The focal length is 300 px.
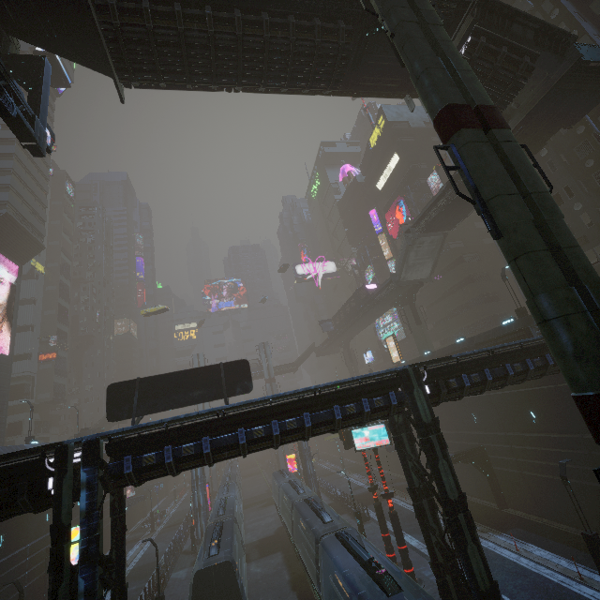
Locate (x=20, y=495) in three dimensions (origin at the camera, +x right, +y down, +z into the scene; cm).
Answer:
(-911, 636, 977)

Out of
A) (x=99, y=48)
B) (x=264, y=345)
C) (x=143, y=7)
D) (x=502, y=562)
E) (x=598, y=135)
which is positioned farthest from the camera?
(x=264, y=345)

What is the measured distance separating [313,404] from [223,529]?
18.0 meters

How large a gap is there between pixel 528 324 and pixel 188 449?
23.9 m

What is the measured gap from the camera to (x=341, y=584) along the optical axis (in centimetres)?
1247

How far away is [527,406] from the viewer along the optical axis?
2252cm

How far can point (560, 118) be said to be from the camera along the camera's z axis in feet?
69.6

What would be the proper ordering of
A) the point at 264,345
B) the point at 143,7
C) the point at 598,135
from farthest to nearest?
1. the point at 264,345
2. the point at 598,135
3. the point at 143,7

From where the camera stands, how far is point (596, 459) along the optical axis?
18391mm

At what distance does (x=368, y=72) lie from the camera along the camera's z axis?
59.8 feet

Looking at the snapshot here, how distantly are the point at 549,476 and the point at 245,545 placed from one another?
3068cm

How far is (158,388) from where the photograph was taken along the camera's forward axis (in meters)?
16.9

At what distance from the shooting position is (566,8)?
2475 cm

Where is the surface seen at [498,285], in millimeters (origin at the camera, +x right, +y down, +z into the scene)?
(26396, -1934, 39938)

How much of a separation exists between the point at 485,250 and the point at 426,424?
37241 mm

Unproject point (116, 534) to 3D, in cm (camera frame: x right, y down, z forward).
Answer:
(-723, 926, 1183)

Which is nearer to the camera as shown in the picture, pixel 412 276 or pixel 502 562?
pixel 502 562

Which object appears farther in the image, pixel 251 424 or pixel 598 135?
pixel 598 135

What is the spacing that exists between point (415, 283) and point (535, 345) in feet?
75.0

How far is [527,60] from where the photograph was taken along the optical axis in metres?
16.8

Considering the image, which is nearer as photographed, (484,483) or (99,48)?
(99,48)

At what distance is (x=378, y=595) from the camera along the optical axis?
13.0m

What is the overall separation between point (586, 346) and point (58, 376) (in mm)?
83190
